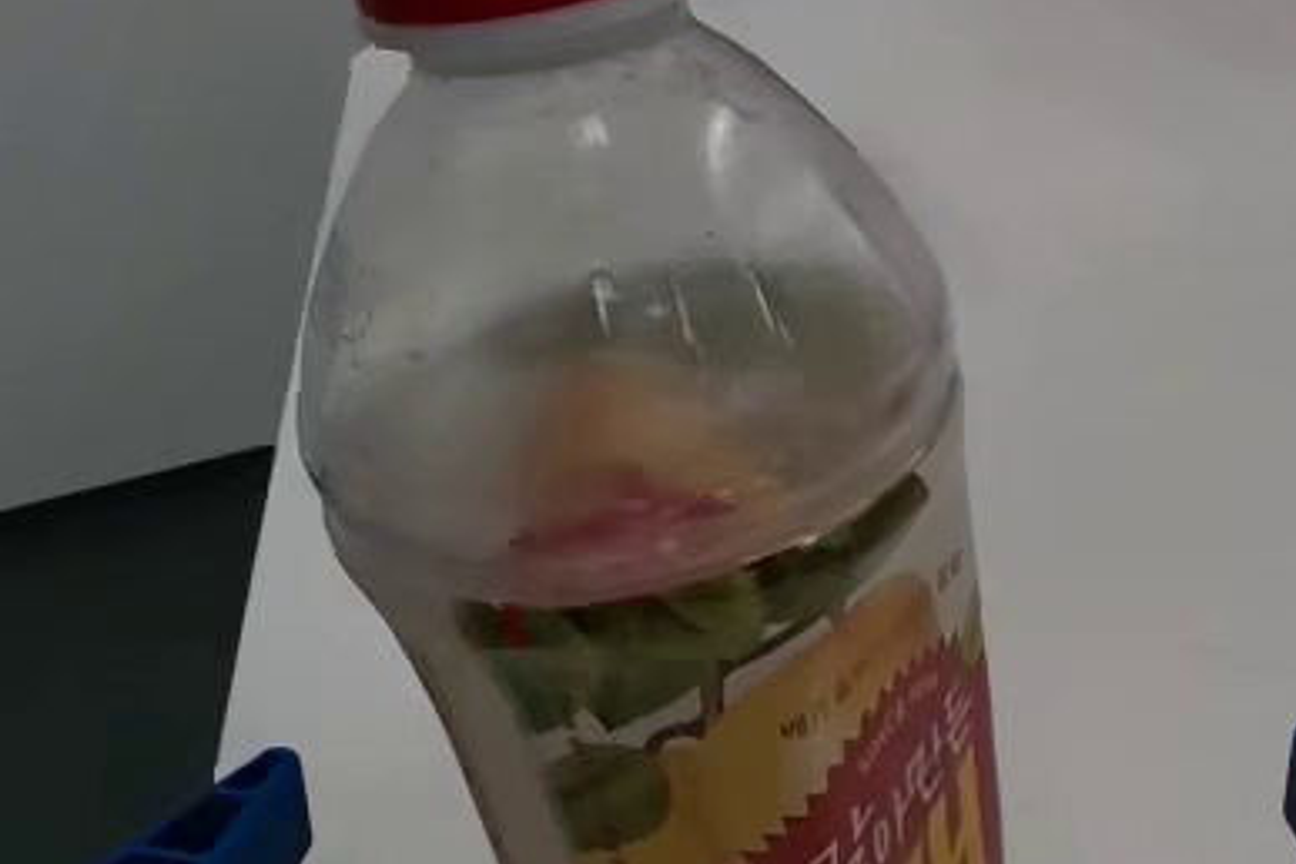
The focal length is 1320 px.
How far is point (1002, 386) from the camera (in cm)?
38.7
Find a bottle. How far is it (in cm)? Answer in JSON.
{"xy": [654, 447], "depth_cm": 10.9}
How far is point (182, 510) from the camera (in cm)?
182.1
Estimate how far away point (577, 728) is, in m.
0.120
